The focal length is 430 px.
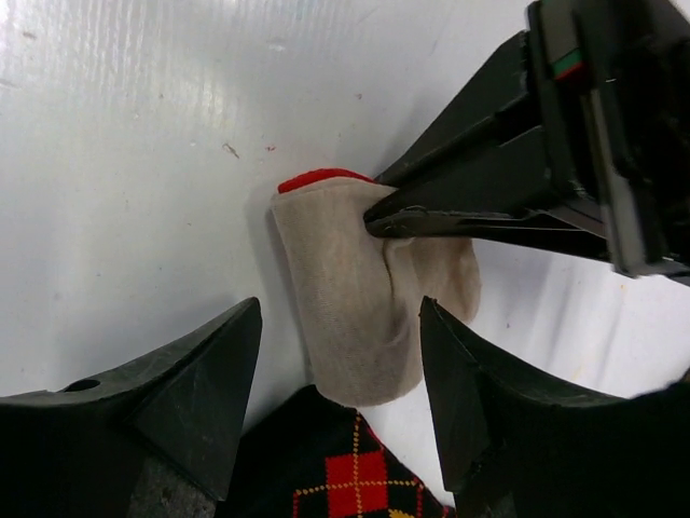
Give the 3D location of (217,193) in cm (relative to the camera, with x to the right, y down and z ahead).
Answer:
(-4.9, -2.3, 15.2)

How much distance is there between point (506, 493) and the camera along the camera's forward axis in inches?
2.71

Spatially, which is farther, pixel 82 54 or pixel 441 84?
pixel 441 84

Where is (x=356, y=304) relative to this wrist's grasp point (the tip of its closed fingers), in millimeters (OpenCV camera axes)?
(6, -1, 5)

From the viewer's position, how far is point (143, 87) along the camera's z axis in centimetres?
13.4

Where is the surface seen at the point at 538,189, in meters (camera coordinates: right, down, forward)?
(0.043, -0.016, 0.099)

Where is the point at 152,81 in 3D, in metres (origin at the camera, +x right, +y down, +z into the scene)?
(-0.064, -0.056, 0.135)

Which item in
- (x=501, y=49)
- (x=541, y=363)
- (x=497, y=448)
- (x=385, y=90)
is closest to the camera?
(x=497, y=448)

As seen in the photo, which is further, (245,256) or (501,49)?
(245,256)

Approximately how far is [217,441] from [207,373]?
0.78 inches

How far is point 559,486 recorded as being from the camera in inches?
2.13

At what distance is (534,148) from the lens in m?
0.103

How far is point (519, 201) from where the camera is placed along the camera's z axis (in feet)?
0.338

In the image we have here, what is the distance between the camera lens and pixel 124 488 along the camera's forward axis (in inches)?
2.64

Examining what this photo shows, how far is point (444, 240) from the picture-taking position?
182mm

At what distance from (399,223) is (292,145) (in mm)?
51

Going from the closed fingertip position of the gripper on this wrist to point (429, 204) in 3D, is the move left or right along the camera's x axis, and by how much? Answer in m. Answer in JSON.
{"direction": "right", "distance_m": 0.029}

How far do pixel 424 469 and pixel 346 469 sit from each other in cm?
6.4

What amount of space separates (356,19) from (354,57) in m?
0.014

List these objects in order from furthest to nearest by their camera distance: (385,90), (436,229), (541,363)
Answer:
(541,363) → (385,90) → (436,229)

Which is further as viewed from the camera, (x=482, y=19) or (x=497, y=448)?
(x=482, y=19)

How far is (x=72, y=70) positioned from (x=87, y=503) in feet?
0.391

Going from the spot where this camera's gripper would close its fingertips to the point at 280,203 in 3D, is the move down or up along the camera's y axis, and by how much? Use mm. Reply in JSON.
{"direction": "up", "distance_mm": 37}

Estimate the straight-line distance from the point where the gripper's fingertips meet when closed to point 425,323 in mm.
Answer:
31

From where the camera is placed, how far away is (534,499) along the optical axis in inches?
2.39

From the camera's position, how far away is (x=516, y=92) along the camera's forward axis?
0.110 metres
